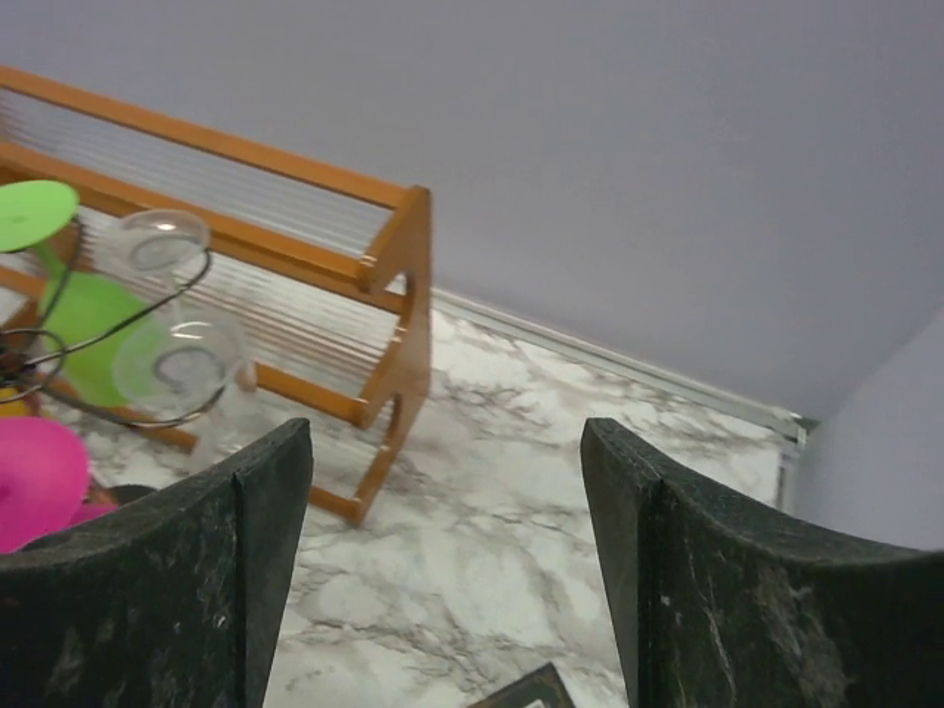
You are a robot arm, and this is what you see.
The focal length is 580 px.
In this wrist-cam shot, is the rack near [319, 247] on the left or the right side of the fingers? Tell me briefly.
Left.
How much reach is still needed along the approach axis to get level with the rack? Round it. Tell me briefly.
Around 28 centimeters forward.
